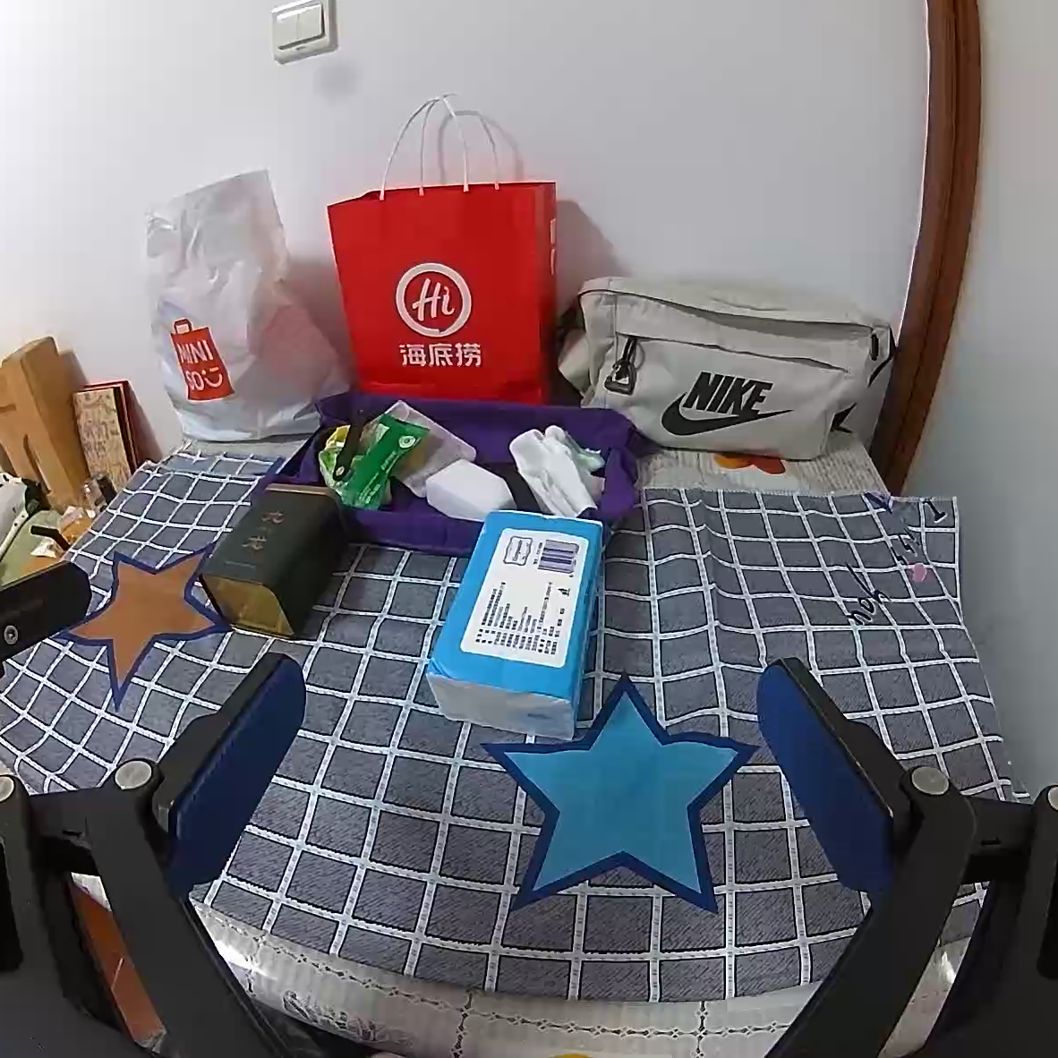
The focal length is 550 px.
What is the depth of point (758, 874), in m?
0.245
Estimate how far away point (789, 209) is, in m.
0.548
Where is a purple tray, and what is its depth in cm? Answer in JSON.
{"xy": [387, 526], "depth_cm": 46.2}
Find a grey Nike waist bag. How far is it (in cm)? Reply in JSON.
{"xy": [727, 370], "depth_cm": 53.8}
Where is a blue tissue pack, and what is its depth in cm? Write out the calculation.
Position in the image: (521, 611)
Edges: (450, 610), (588, 631)
Size in the image = sqrt((588 - 450)**2 + (631 - 610)**2) = 140 px
True size ~ 8.9 cm
Distance = focal length * true size / size in the image = 550 * 8.9 / 140 = 35.0 cm
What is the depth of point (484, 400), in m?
0.621
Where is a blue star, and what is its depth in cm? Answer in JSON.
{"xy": [619, 799], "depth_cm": 29.3}
